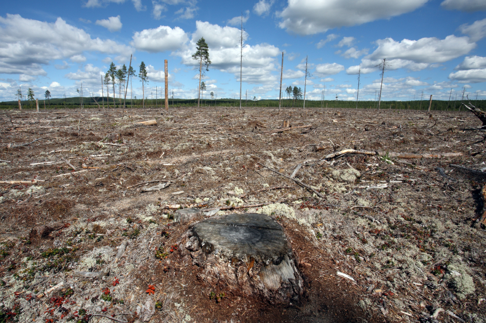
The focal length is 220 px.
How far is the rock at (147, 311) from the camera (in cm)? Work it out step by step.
Edges: (152, 300), (139, 319)
True size: about 34.5 cm
Size in the image = sqrt((152 - 139)^2 + (319 - 300)^2) = 23 px
Depth = focal length * true size / size in the image = 220 * 34.5 / 23 = 330.0 cm
